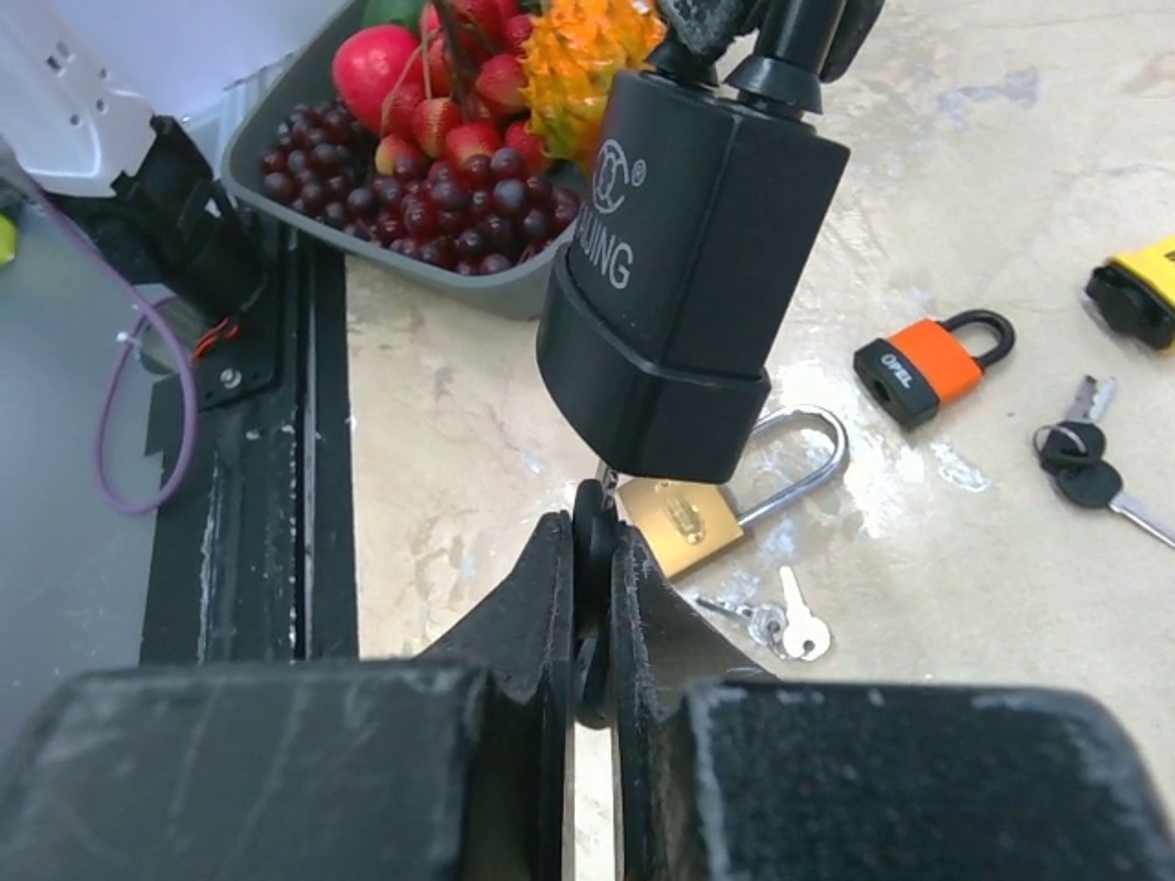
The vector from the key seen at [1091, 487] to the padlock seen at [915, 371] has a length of 3in.
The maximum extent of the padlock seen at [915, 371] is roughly 3in.
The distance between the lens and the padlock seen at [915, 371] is 13in.
